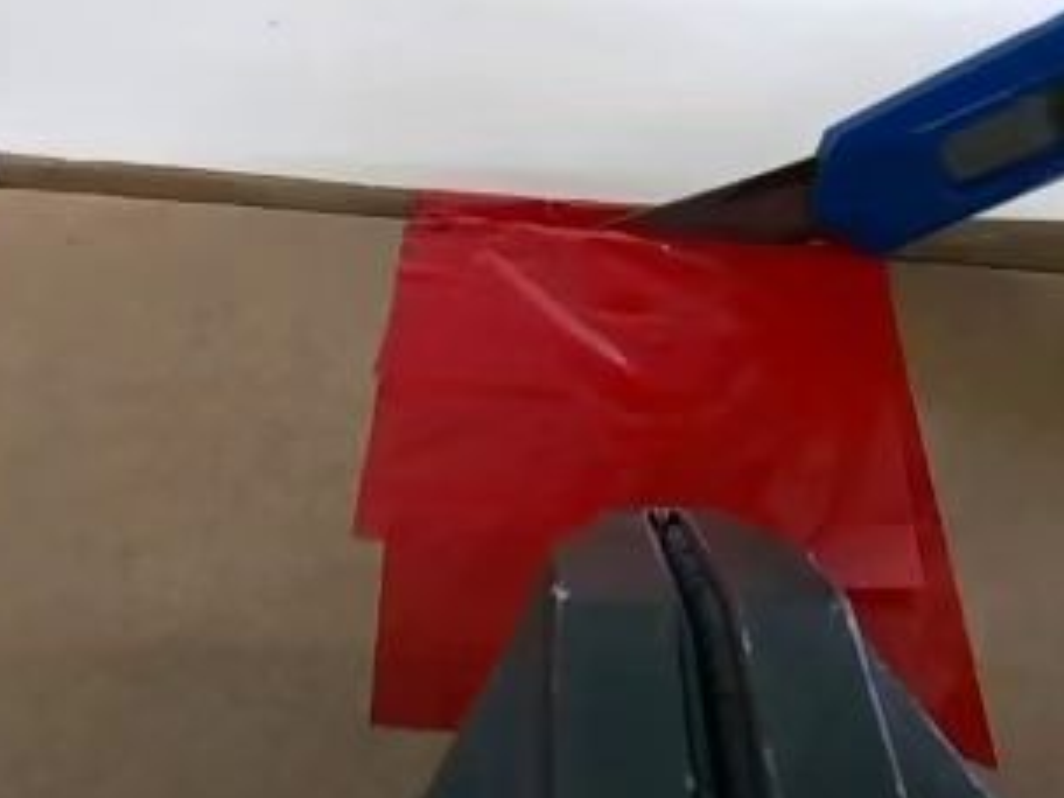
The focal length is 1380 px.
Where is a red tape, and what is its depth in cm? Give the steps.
Position in the image: (575, 372)
Endpoints: (369, 457), (932, 491)
Apparent span = sqrt((932 - 369)^2 + (491 - 457)^2) = 564 px
Physical span: about 4.6 cm
Distance from the camera = focal length * physical span / apparent span = 1380 * 4.6 / 564 = 11.3 cm
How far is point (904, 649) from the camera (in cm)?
10.2
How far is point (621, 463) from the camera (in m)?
0.113
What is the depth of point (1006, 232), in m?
0.135
